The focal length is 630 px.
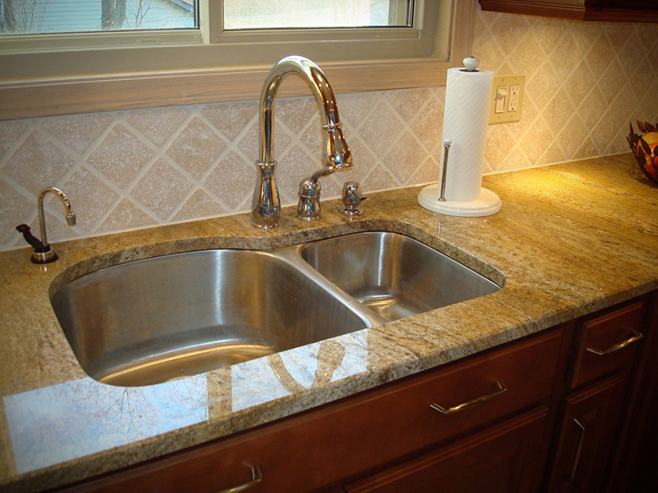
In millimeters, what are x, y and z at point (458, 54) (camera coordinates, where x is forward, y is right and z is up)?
(1556, 321, 475)

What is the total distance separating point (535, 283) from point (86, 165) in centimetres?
87

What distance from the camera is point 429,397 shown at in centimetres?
96

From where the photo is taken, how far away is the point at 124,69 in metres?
1.24

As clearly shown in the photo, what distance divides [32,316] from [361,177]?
83 centimetres

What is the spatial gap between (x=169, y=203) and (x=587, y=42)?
1.29m

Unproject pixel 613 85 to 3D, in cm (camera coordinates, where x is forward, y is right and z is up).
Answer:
(195, 88, 50)

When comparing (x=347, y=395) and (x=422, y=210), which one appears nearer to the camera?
(x=347, y=395)

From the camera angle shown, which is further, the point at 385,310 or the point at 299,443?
the point at 385,310

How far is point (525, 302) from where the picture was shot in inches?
41.3

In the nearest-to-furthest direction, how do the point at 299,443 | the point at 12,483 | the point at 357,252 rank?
the point at 12,483 < the point at 299,443 < the point at 357,252

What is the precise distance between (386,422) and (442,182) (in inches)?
26.9

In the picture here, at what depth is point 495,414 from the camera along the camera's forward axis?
107 centimetres

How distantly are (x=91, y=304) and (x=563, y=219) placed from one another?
1.03 meters

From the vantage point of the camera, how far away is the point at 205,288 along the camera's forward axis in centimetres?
131

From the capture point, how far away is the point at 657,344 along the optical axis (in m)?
1.30

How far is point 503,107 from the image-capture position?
67.1 inches

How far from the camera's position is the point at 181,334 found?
1.30m

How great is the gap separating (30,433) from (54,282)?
1.42ft

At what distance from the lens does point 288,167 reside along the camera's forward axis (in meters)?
1.43

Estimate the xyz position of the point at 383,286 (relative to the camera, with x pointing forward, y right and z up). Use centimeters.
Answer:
(144, 12, -9)

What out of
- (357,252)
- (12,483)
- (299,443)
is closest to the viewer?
(12,483)

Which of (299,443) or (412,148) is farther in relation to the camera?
(412,148)
